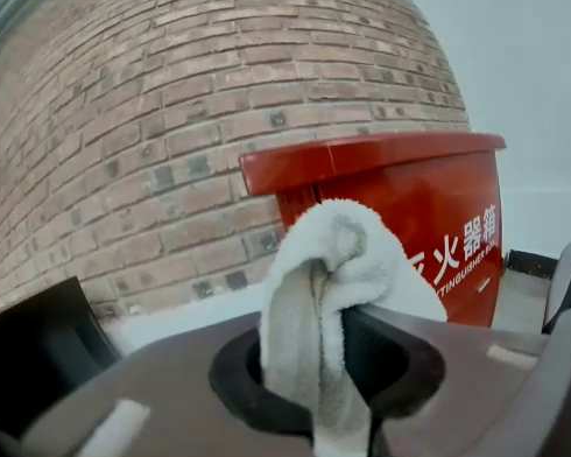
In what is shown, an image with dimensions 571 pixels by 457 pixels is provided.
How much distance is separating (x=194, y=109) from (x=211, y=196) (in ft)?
0.64

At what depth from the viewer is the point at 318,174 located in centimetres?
9.4

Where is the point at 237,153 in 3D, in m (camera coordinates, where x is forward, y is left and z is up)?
(0.343, 0.102, 0.151)

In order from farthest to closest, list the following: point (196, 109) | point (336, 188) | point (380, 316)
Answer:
point (196, 109) > point (336, 188) > point (380, 316)

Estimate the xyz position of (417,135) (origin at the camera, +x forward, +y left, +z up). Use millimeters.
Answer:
(100, -99, 72)

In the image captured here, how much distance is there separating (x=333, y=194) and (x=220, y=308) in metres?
0.36

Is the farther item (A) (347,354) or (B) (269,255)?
(B) (269,255)

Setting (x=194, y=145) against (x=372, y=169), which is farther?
(x=194, y=145)

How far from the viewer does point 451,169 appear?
0.12 metres

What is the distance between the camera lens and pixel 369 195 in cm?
11.0

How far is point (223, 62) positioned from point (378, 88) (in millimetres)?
404

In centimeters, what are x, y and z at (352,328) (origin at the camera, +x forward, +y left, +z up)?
(8.1, -3.3, -5.3)

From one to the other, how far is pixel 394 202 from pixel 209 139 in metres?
0.36

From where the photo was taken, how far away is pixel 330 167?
0.10 metres

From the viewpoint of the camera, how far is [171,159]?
12.93 inches

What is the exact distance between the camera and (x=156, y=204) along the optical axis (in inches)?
13.27

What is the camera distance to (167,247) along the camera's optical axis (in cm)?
35.1

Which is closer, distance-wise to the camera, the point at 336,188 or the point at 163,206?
the point at 336,188

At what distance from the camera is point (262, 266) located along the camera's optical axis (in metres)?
0.38

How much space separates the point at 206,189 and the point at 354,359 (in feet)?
1.19

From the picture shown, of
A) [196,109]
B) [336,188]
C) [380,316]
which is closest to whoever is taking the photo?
[380,316]

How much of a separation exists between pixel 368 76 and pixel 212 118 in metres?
0.42

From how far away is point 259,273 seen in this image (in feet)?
1.25
